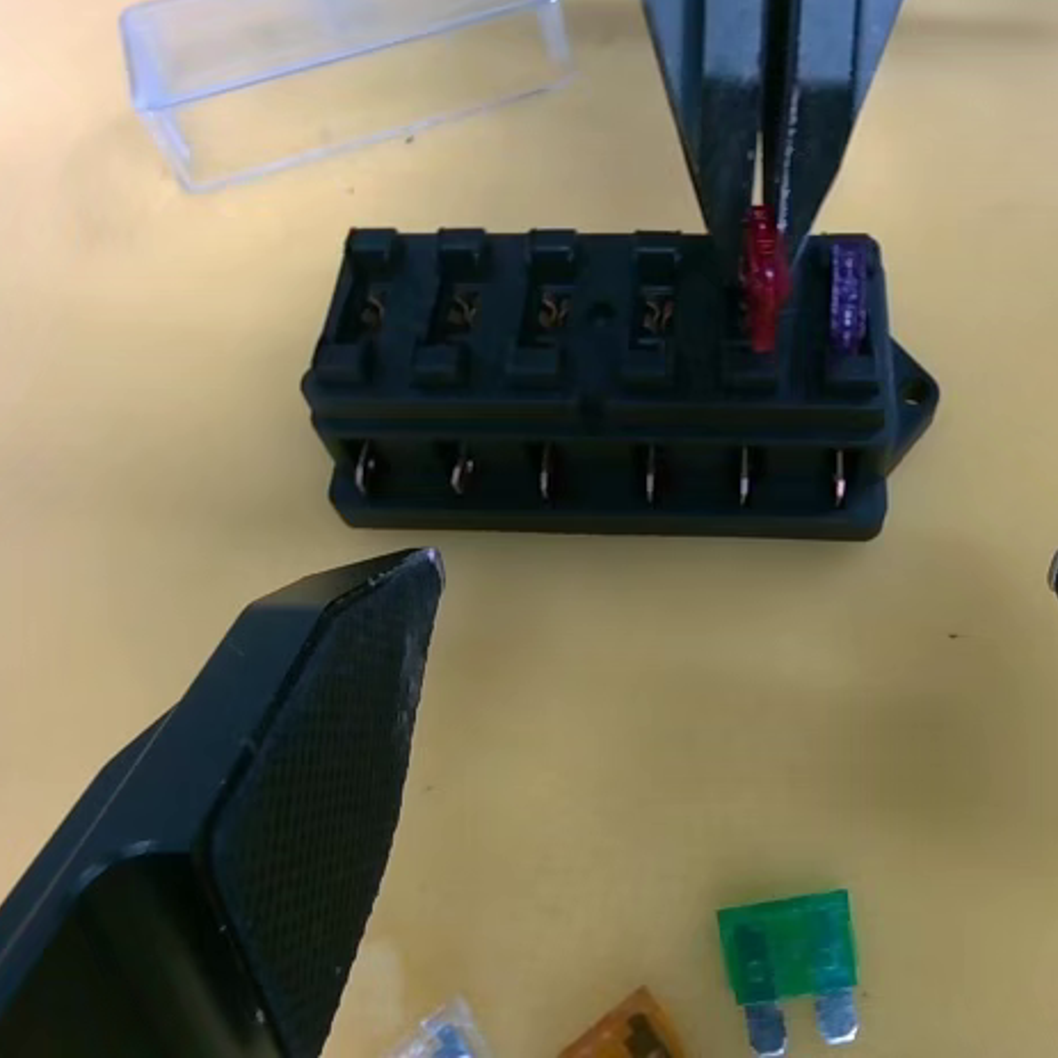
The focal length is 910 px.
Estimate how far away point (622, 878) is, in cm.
12.2
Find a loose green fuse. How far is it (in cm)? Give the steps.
Location: (787, 951)
Edges: (729, 986), (857, 965)
Apparent size = √((857 - 729)² + (986 - 965)²) = 130 px
Actual size ≈ 1.6 cm
Distance from the camera = focal length · actual size / apparent size = 910 · 1.6 / 130 = 11.2 cm
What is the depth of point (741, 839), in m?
0.12
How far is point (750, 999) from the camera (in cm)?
11.0
